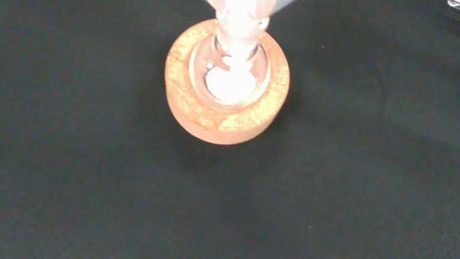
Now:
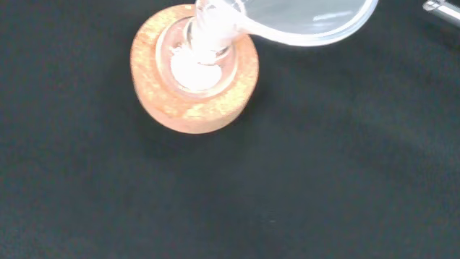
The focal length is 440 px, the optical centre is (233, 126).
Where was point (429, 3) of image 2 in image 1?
out of view
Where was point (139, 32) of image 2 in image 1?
[172, 49]
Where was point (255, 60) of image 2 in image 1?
[286, 68]
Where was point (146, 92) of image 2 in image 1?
[181, 106]
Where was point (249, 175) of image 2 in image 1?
[286, 182]
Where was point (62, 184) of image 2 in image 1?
[105, 201]
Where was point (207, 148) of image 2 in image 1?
[243, 158]
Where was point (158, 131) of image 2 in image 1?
[193, 144]
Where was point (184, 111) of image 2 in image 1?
[220, 123]
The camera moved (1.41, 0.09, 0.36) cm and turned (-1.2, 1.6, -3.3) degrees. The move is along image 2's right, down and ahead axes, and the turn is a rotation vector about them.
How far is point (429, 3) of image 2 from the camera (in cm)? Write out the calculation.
Same point in image 1: out of view, so can't triangulate
Depth by eye: about 34.3 cm
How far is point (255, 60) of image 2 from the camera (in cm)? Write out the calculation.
Same point in image 1: (286, 68)
Lens distortion: small
Corrected for the turn = (286, 68) rotated by (1.2, -1.6, 3.3) degrees = (277, 62)
Disparity in x = 277 - 255 = 22 px
Pixels from centre = 277 - 233 = 44 px
Depth = (focal length * move right - pixels from centre * move ahead) / disparity = (440 * 1.41 - 44 * 0.36) / 22 = (620.4 - 15.84) / 22 = 604.56 / 22 = 27.5 cm
